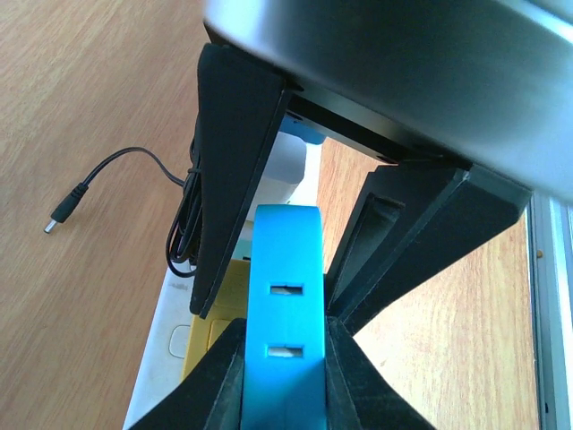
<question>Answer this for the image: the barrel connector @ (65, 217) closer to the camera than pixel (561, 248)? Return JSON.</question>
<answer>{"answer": true}</answer>
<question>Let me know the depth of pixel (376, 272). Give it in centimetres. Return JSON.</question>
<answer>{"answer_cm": 9.6}</answer>
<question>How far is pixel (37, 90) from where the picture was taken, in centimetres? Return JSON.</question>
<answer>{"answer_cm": 24.1}</answer>
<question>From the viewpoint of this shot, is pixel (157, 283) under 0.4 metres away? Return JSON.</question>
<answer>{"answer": true}</answer>
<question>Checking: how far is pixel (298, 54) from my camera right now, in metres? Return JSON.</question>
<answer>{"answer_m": 0.060}</answer>
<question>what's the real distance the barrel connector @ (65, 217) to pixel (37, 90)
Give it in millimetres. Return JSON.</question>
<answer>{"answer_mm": 103}</answer>
